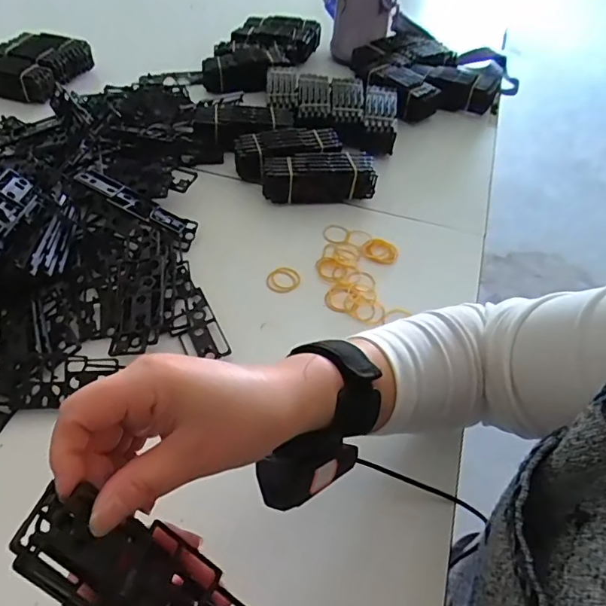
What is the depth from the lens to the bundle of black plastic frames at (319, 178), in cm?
57.9
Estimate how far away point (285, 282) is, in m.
0.499
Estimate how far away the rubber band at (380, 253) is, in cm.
52.7
